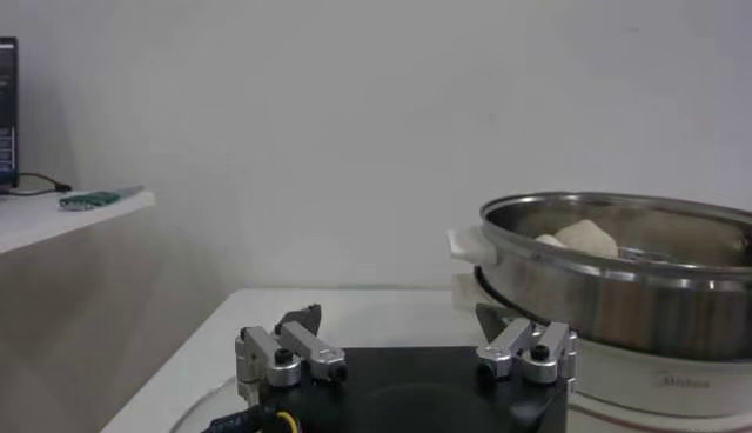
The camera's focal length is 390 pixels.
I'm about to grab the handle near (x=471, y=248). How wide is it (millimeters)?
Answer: 42 mm
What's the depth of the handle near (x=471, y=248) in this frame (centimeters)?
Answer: 39.3 cm
